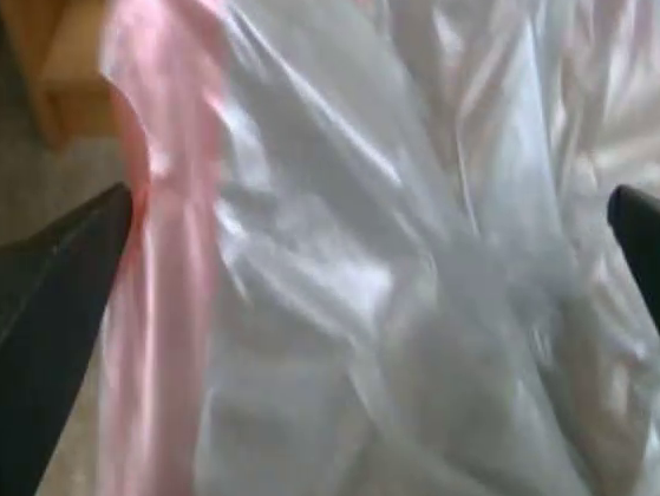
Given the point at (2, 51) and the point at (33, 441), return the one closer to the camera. point at (33, 441)
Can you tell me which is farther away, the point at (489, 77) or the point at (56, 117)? point at (56, 117)
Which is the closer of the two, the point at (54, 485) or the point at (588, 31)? point at (588, 31)
